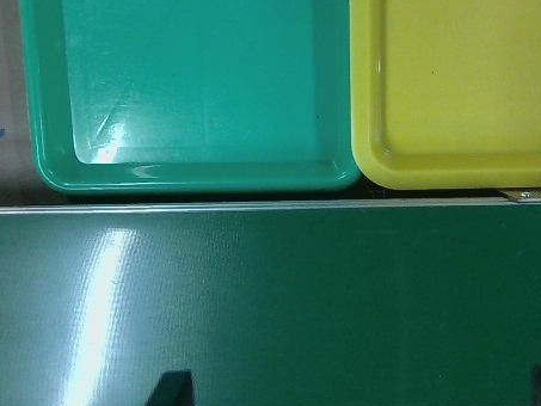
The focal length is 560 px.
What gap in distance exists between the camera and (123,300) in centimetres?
40.3

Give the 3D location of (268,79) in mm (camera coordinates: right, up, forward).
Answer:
(-2, 96, 429)

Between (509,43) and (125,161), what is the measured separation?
312 mm

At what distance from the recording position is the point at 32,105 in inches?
16.80

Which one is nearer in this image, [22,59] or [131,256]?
[131,256]

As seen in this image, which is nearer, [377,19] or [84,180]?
[377,19]

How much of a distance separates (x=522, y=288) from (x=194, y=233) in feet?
0.75

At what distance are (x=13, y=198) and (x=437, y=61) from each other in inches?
14.00

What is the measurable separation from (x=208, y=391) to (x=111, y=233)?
13.2 cm

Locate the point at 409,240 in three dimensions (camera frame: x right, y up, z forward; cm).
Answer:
(9.4, -2.6, 37.3)

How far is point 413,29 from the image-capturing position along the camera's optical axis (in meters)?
0.41

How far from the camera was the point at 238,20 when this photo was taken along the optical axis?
0.42m

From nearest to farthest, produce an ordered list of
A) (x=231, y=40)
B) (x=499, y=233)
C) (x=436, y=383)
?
(x=499, y=233), (x=436, y=383), (x=231, y=40)

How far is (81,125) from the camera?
1.475 ft

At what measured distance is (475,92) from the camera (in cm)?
41.5

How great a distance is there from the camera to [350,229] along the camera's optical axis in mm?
376

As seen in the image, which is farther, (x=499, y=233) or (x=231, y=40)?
(x=231, y=40)

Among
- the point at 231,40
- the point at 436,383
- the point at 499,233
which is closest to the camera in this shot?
the point at 499,233

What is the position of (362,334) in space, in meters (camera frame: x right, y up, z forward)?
(0.065, -0.093, 0.390)

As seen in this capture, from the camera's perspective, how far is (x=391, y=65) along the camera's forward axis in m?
0.42

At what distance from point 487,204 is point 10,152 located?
370 mm

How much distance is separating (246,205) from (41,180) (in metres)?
0.19

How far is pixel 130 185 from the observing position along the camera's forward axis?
1.403 ft
